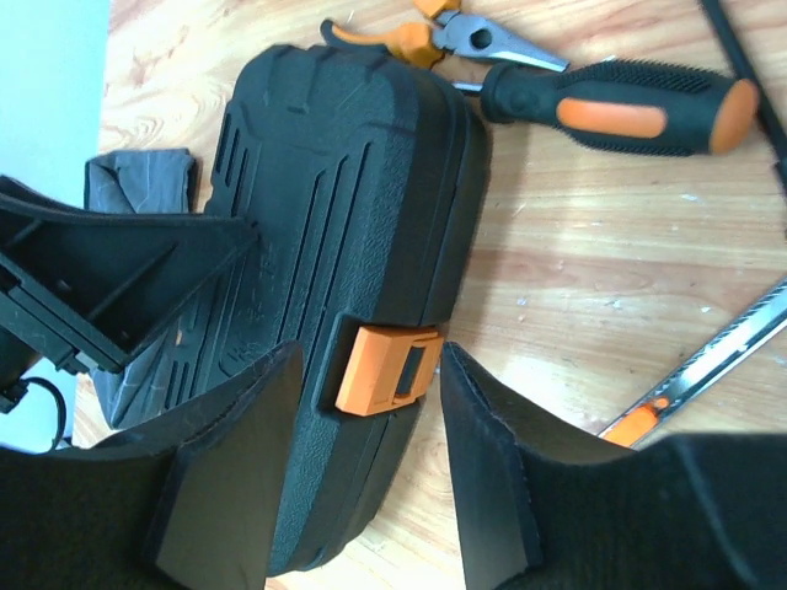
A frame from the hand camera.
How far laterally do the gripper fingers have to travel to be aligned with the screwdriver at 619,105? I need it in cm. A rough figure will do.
8 cm right
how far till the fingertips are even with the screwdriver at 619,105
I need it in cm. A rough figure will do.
7 cm
